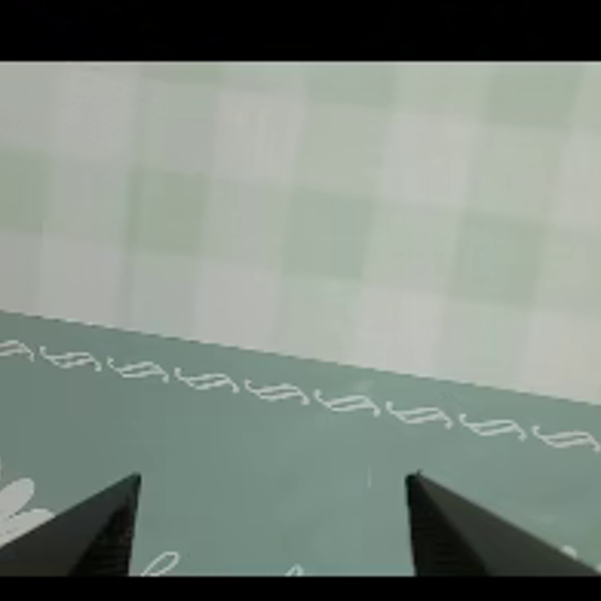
[request] I need to know: is pixel (96, 541) over 350 millimetres from the camera?
[reply] no
[request] distance from pixel (397, 519) to pixel (369, 354)?
[reply] roughly 85 millimetres
[request] From where this photo was taken, how far away is pixel (397, 519)?
[reply] roughly 349 millimetres
[request] Depth estimate for pixel (369, 354), please.
[reply] roughly 346 millimetres
[request] I need to know if pixel (427, 167) is closer than 100 millimetres to the camera.
[reply] no
[request] dist pixel (19, 547) to pixel (427, 167)?
[reply] roughly 257 millimetres
[request] Checking: how far is pixel (19, 547) from my camera right now?
[reply] roughly 137 millimetres
